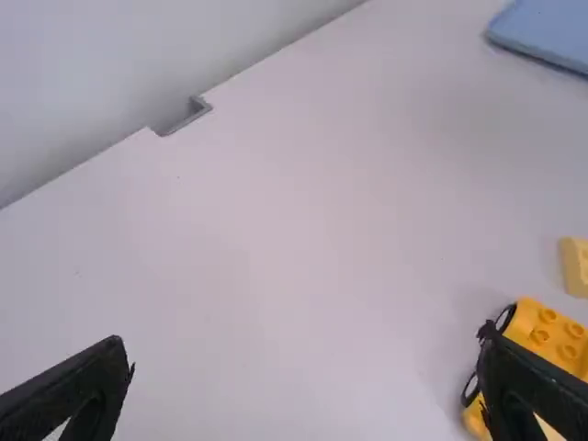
<question>Which side of the fingers is the car at [550, 339] on, and how far over? Use inches.</question>
<answer>About 6.0 inches right, I think.</answer>
<question>The car at [550, 339] is how far from the camera? Use inches.</question>
<answer>Approximately 8.6 inches.</answer>
